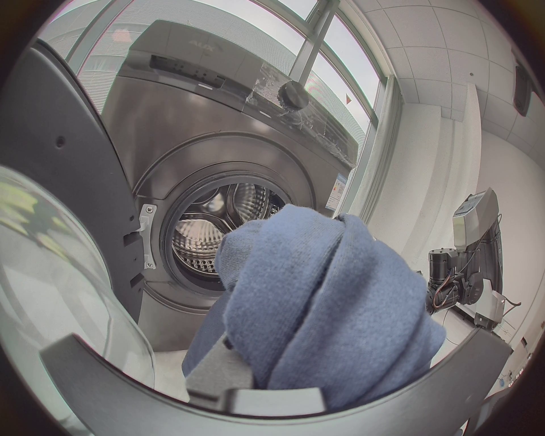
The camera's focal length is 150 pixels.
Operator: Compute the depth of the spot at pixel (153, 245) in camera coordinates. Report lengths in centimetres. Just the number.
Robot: 21.8
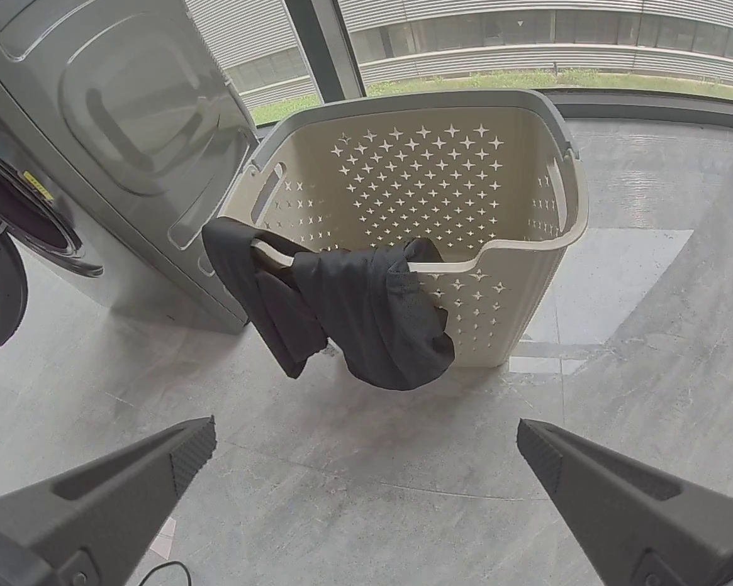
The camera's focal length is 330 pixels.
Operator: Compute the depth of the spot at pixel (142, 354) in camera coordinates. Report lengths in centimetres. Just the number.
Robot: 73.8
